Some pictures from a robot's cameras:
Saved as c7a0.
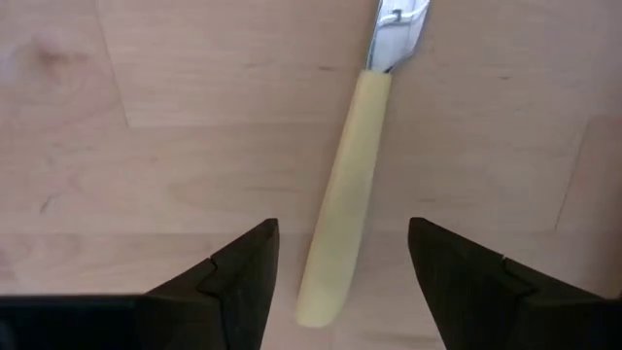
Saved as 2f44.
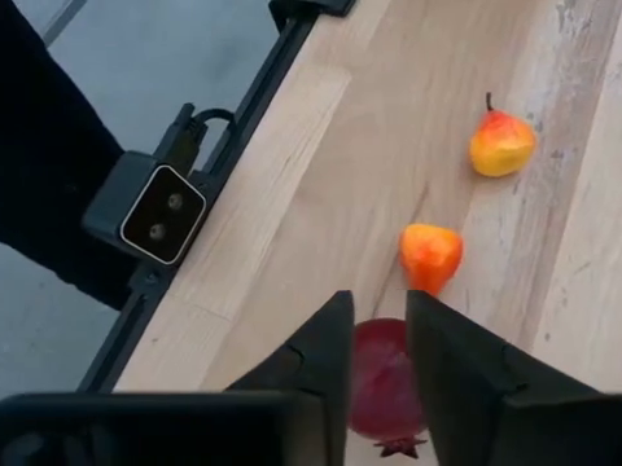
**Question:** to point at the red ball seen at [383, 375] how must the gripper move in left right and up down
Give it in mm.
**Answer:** right by 7, down by 47

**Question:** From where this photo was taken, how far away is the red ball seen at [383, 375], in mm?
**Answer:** 154

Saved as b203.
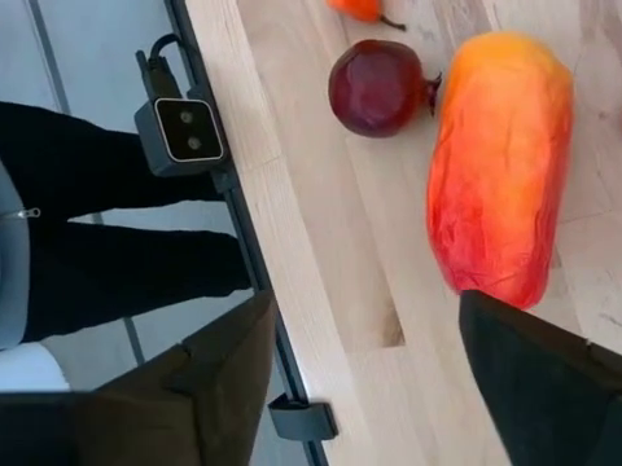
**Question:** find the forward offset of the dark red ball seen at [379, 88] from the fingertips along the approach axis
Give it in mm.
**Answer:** 107

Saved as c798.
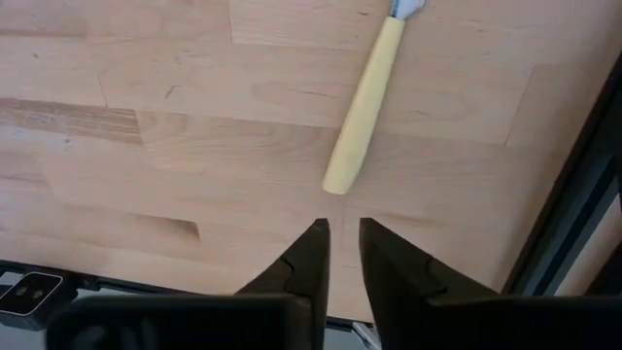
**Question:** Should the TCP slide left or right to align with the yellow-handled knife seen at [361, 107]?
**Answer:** right

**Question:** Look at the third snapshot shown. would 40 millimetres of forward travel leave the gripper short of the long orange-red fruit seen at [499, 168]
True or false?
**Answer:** True

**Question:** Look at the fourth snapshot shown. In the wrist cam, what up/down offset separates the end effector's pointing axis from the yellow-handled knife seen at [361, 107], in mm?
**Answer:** up by 28

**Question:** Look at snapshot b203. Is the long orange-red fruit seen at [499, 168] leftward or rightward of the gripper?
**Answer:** right

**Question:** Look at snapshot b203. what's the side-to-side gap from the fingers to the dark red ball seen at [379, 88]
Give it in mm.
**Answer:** right by 13

